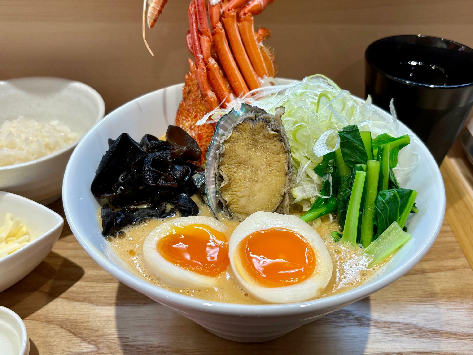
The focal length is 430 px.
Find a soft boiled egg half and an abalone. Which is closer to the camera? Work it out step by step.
Soft boiled egg half: pixel (279, 258), depth ≈ 20.6 cm
Abalone: pixel (249, 163), depth ≈ 24.5 cm
Depths: 20.6 < 24.5
Closer to the camera: soft boiled egg half
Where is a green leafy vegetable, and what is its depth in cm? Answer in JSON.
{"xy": [369, 202], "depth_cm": 22.8}
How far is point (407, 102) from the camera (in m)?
0.287
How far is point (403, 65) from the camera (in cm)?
32.2
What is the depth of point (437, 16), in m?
0.333
